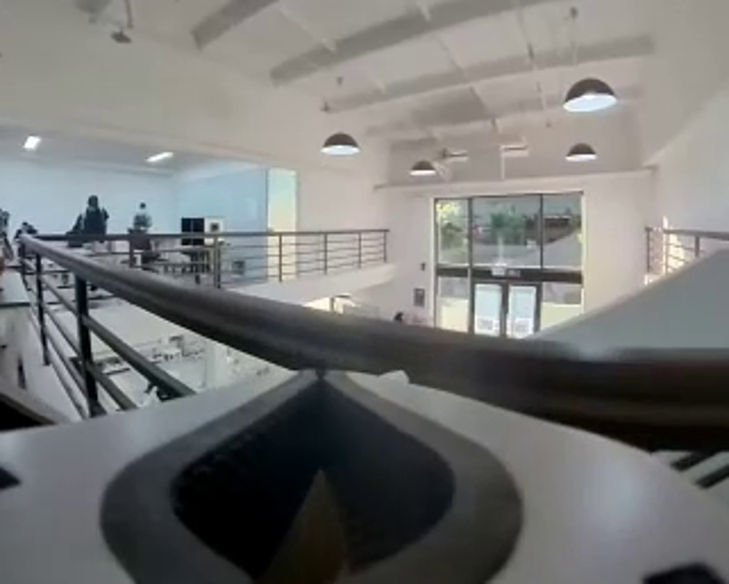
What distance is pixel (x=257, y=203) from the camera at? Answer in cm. Roughly 571.9 cm.
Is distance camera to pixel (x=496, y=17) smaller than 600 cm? Yep
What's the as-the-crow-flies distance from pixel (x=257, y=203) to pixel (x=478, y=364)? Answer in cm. ~598.1 cm
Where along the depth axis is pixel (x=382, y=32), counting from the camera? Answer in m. About 3.617 m.
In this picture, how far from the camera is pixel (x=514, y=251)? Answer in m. 6.177 m or so.
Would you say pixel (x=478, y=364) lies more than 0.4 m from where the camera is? Nope
